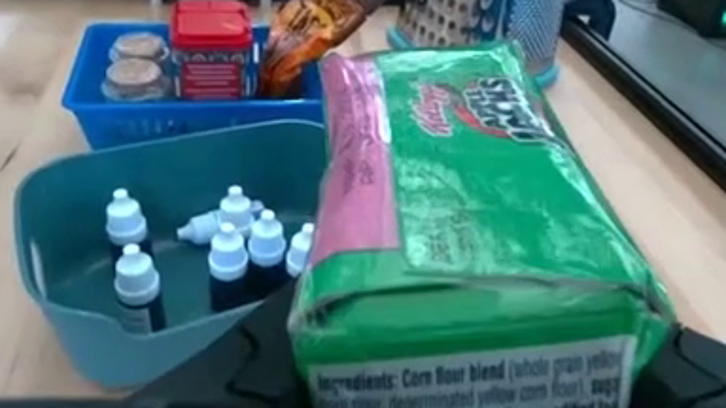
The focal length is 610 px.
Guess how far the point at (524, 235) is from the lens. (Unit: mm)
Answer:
The depth is 72 millimeters.
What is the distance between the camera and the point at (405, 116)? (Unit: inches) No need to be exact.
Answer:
The camera is 4 inches from the point at (405, 116).
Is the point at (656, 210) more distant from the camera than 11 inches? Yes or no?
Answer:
yes
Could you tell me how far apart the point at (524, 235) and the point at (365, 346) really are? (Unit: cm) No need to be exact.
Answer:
About 2 centimeters, straight-line.
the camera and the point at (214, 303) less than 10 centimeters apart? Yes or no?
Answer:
no
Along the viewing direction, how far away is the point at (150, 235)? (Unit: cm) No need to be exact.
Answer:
Depth: 33 centimeters.
